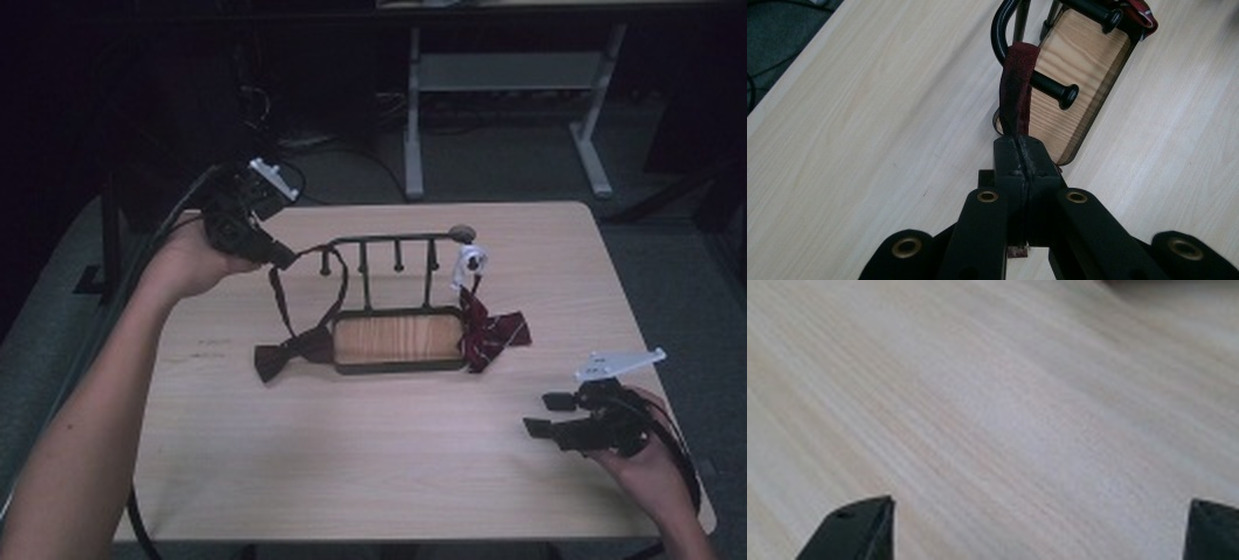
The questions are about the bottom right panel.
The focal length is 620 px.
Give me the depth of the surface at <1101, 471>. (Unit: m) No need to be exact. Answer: The surface at <1101, 471> has a depth from the camera of 0.16 m.
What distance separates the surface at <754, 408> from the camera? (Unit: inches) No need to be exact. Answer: The surface at <754, 408> is at a depth of 8 in.
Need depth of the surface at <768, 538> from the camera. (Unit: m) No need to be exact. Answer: The camera is separated from the surface at <768, 538> by 0.16 m.
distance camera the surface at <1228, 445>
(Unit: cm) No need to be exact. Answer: The surface at <1228, 445> sits 16 cm from the camera.
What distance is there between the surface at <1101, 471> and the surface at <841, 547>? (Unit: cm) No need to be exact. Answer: The segment joining the surface at <1101, 471> and the surface at <841, 547> has a length of 9 cm.
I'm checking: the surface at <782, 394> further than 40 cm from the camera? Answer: no
